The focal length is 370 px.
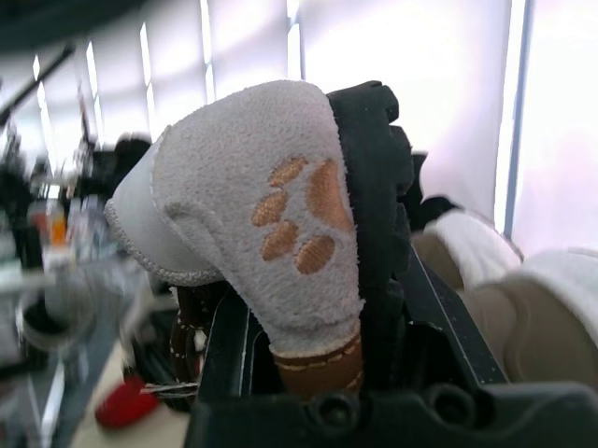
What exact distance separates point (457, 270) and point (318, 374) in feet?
0.618

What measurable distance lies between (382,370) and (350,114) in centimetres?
4.5

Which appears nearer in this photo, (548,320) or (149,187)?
(149,187)

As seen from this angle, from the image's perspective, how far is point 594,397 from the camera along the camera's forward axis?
0.046 m

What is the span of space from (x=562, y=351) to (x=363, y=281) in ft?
0.394

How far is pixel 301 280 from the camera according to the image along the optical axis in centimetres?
5.6

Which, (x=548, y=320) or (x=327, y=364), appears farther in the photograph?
(x=548, y=320)

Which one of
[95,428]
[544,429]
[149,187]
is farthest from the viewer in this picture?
[95,428]

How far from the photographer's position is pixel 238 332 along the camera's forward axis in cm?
6.1

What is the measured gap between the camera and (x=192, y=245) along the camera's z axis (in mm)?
61

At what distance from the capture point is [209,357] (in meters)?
0.058

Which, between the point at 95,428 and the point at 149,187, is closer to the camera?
the point at 149,187

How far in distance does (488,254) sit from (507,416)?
19.3 cm

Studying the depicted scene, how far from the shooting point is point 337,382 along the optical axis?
0.059m

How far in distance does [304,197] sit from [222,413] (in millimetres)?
32

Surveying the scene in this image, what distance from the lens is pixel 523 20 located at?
3.351ft

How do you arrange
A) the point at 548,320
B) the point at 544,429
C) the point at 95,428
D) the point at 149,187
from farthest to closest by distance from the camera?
the point at 95,428, the point at 548,320, the point at 149,187, the point at 544,429

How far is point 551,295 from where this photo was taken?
144mm

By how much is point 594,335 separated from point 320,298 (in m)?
0.133

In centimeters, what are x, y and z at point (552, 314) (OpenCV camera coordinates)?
(9.9, 3.5, 14.0)

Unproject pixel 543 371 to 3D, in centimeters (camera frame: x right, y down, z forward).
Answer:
(9.1, 5.6, 13.4)

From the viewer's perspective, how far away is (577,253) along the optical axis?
0.164 m

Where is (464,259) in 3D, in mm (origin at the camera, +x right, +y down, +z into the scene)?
(100, 21, 219)
